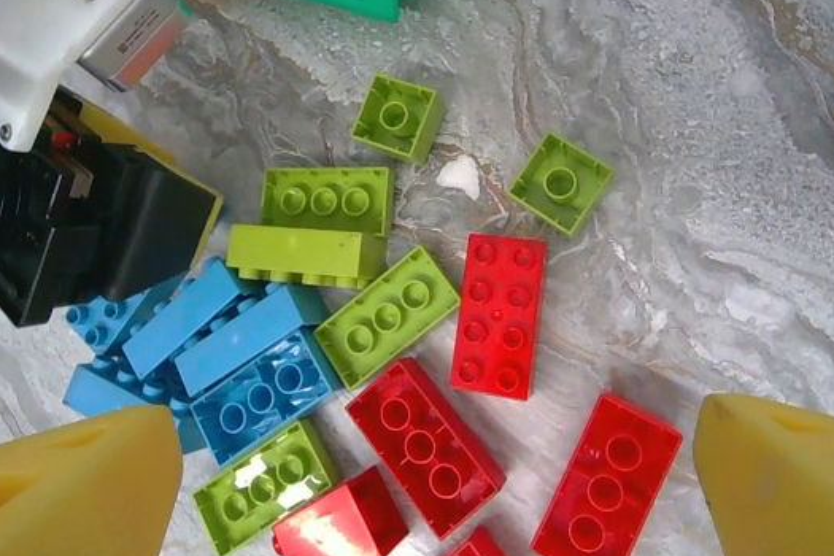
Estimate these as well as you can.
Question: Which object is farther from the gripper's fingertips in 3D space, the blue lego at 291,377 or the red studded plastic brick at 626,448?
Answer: blue lego

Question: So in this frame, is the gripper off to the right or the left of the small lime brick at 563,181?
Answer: left

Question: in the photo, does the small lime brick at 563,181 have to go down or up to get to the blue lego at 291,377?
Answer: down

